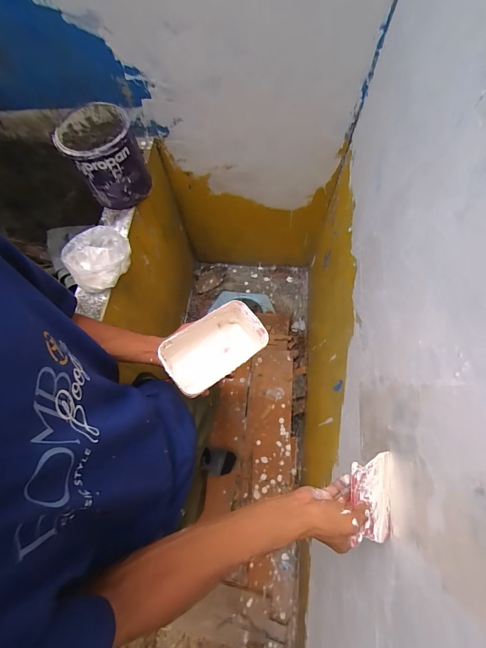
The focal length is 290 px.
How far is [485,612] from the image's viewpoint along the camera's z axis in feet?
0.88

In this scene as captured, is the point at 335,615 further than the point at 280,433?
No

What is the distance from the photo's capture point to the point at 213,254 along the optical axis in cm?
148.1

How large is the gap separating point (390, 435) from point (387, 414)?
34mm

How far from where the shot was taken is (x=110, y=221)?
2.754ft

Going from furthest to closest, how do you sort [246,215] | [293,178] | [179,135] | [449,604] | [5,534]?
[246,215] > [293,178] > [179,135] > [449,604] > [5,534]

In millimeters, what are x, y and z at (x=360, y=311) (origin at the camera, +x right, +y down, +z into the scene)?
(277, -30, 690)

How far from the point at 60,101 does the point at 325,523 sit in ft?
3.98

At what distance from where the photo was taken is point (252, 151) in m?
0.97

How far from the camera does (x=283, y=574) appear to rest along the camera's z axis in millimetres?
1146

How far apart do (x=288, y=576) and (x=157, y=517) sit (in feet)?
3.28

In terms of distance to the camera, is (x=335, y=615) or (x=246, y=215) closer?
(x=335, y=615)

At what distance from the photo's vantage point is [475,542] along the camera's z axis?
291mm

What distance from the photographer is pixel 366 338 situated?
25.08 inches

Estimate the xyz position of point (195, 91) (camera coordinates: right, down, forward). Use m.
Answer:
(-0.130, -0.641, 0.810)

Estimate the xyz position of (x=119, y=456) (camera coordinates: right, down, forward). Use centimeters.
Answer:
(-15.3, 16.4, 36.2)

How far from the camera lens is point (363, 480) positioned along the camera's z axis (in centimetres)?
42.8

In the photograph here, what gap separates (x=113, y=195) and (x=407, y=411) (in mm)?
845

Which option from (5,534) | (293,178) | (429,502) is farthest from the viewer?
(293,178)

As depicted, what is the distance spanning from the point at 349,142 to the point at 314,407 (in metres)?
0.97

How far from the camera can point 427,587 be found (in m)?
0.35

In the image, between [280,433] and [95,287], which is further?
[280,433]

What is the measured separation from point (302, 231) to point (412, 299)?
0.93m
